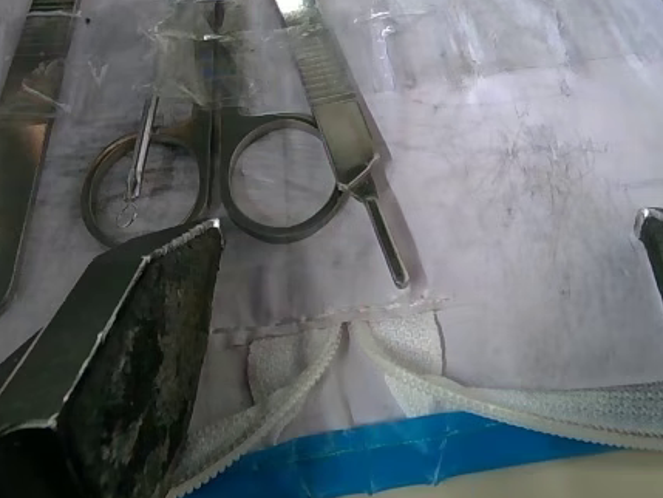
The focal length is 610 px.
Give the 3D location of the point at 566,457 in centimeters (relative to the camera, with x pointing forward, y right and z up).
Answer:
(9.3, 3.6, -3.2)

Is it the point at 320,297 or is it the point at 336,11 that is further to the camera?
the point at 336,11

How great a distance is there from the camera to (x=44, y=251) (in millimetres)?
110

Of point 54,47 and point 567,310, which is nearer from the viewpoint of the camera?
point 567,310

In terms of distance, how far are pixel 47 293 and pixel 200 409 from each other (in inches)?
1.31

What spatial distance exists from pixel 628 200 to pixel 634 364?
0.031 metres

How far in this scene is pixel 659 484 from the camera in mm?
89

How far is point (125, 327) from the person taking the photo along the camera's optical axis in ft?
0.221

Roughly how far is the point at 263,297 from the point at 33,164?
52 mm

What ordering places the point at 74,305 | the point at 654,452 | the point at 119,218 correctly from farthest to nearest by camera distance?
the point at 119,218
the point at 654,452
the point at 74,305

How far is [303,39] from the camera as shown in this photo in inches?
5.30

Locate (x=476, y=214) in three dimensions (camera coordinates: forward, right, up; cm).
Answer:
(11.1, 2.7, 0.6)

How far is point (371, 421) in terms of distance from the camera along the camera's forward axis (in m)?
0.096

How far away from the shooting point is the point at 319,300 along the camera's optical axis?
0.107m

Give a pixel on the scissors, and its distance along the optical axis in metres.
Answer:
(210, 112), 0.124 metres

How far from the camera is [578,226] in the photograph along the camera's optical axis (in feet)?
0.353

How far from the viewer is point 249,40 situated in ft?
0.438

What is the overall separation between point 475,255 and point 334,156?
3.3 cm
